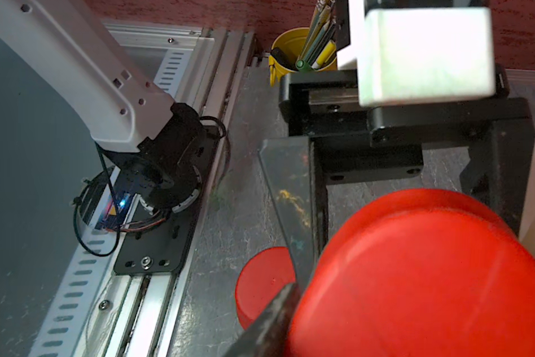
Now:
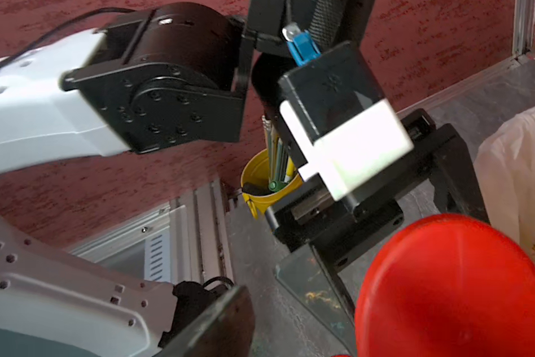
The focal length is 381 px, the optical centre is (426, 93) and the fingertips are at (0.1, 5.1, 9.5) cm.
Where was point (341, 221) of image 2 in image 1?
[355, 136]
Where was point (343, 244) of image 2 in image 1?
[345, 160]
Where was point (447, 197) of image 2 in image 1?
[480, 180]
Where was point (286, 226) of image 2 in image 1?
[296, 104]
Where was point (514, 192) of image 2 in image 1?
out of view
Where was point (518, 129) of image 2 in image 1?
out of view
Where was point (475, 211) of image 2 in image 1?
[508, 215]
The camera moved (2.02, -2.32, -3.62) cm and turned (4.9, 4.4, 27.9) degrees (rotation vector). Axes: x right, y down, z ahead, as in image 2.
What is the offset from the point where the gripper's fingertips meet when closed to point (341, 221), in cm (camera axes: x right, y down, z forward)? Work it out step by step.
Same point in image 1: (355, 136)
Lens distortion: small, but non-square pixels can throw off triangulation
Estimated depth ≈ 20.8 cm
Right of the camera ≈ -4.6 cm
Down from the camera ≈ 6.5 cm
From the fingertips = (right, down, depth) - fingertips = (-4.6, 6.5, 20.8) - (0.1, 5.1, 9.5) = (-4.7, 1.4, 11.3) cm
Is that point where the fingertips would close? no
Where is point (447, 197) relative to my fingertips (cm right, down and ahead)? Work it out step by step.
Same point in image 1: (480, 180)
Lens distortion: small
With the camera's turn undone = (480, 180) rotated by (-4.9, -4.4, -27.9) degrees = (495, 183)
Parallax in x = 495 - 447 = 48 px
Pixels from centre = 495 - 426 = 69 px
Depth = (focal length * move right - pixels from centre * move ahead) / parallax = (381 * 2.02 - 69 * (-3.62)) / 48 = (769.62 - (-249.78)) / 48 = 1019.4 / 48 = 21.2 cm
Right of the camera ≈ 1.2 cm
Down from the camera ≈ 5.4 cm
From the fingertips = (right, down, depth) - fingertips = (1.2, 5.4, 21.2) - (0.1, 5.1, 9.5) = (1.1, 0.3, 11.7) cm
Is that point where the fingertips would close? no
